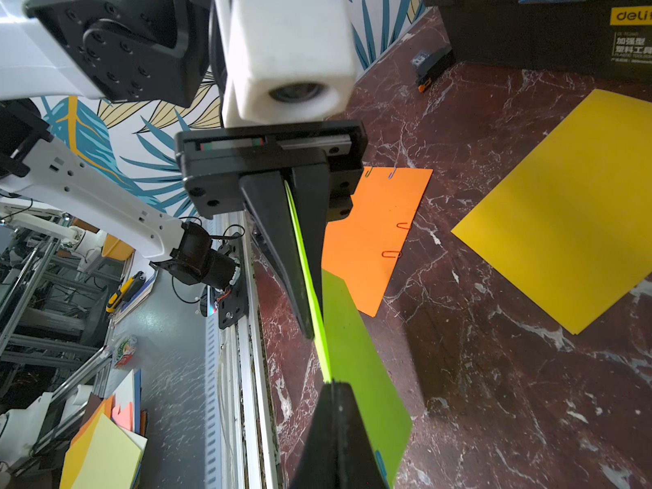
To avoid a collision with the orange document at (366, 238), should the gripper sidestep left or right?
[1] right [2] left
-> 2
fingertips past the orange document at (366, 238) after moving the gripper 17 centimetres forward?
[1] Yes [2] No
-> 2
